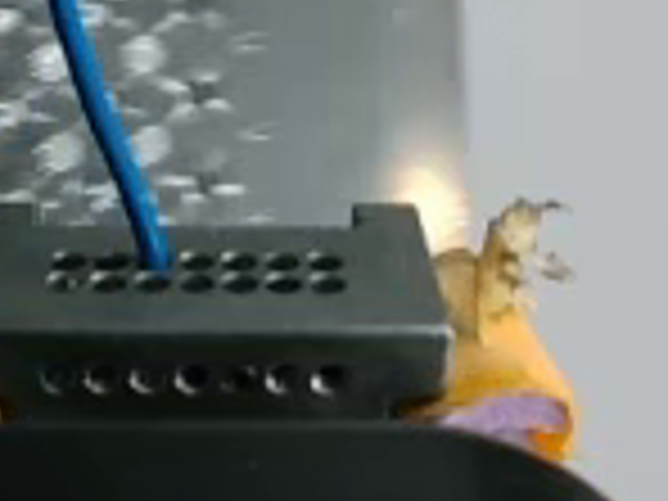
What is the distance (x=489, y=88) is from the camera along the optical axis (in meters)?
0.316

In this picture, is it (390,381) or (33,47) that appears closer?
(390,381)

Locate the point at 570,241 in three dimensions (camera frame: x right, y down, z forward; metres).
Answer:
(0.055, -0.002, 0.325)

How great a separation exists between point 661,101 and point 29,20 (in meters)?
0.148

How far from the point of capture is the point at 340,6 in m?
0.301

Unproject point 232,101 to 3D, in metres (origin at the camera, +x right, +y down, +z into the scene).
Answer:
(-0.022, -0.033, 0.298)

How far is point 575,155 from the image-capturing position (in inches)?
12.70

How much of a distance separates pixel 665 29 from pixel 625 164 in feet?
0.107

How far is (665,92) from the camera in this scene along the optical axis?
0.326 m

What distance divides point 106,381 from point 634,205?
23.1cm

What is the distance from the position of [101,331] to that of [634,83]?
0.234 meters

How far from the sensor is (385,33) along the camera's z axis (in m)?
0.304

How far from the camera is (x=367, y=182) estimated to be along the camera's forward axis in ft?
1.008

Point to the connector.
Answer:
(187, 313)

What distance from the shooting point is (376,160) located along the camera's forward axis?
12.08 inches

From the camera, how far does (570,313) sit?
327 mm
